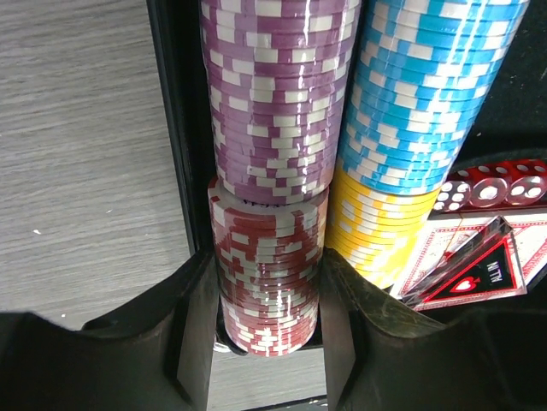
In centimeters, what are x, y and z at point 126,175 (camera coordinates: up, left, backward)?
(1.3, 6.3, -15.7)

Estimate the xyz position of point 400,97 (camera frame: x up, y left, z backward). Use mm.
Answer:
(30, -35, -101)

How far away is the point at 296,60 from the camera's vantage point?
85mm

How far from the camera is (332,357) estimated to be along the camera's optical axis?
0.324ft

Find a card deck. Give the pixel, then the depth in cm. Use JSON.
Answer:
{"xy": [501, 248], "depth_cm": 17.7}

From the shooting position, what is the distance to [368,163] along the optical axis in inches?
4.62

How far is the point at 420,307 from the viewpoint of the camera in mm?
204

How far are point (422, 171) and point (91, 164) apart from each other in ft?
0.42

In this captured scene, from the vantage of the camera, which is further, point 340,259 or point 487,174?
point 487,174

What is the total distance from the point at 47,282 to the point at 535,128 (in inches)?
9.89

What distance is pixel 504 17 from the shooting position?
0.09 m

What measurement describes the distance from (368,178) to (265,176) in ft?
0.12

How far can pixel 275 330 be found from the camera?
0.13 m

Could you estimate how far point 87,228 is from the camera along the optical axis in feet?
0.57

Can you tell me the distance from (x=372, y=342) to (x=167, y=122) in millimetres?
114

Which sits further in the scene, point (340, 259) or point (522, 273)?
point (522, 273)

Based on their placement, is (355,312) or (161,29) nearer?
(355,312)

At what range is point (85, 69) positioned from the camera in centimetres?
12.5
